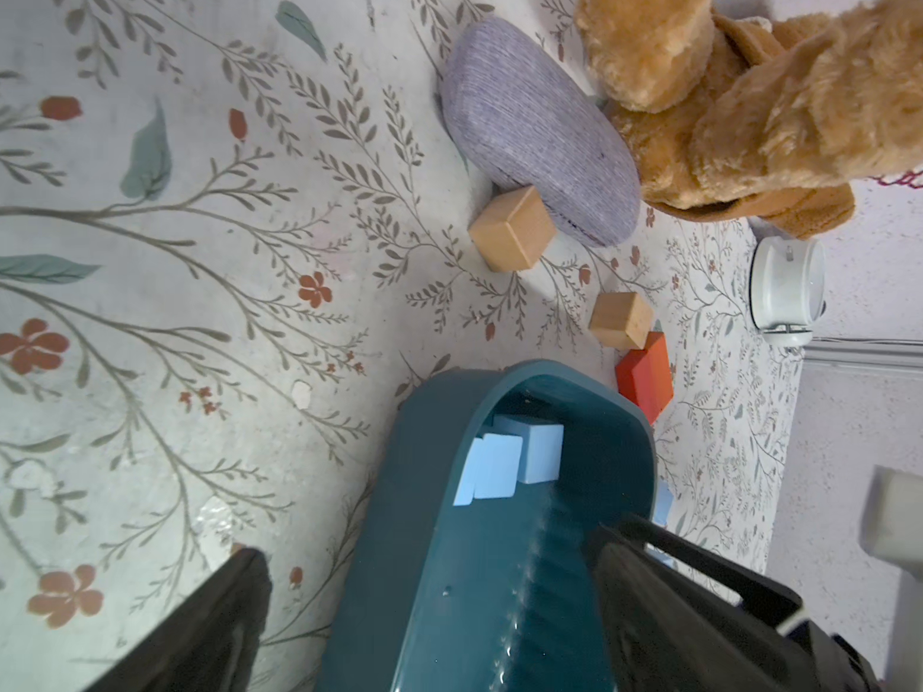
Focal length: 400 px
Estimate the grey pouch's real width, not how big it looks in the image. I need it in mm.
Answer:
Best guess: 64 millimetres.
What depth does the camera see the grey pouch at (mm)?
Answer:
Maybe 192 millimetres.
